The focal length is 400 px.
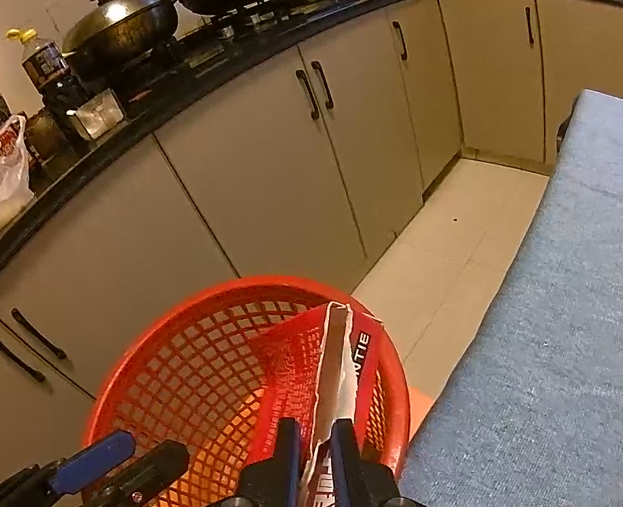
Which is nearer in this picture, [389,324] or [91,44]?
[91,44]

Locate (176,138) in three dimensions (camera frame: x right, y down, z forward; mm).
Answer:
(-231, -207, 640)

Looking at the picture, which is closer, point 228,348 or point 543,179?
point 228,348

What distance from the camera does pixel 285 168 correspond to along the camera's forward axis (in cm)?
85.9

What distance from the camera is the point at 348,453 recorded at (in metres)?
0.090

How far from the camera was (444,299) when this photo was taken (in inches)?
43.45

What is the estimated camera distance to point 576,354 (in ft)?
0.516

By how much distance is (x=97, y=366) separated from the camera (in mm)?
608

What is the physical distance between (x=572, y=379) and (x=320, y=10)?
1.028 m

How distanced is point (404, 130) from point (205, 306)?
1.082 meters

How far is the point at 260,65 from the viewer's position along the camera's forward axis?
0.730m

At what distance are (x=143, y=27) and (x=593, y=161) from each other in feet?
2.800

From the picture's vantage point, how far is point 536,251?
21.1 centimetres

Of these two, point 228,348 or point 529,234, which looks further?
point 228,348

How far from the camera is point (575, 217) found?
22.2 centimetres

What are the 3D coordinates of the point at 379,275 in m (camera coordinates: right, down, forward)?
(0.213, 0.066, 1.239)

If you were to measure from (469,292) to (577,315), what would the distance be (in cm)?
97.9

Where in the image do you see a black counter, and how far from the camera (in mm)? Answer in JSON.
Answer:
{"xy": [200, 80], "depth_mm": 643}
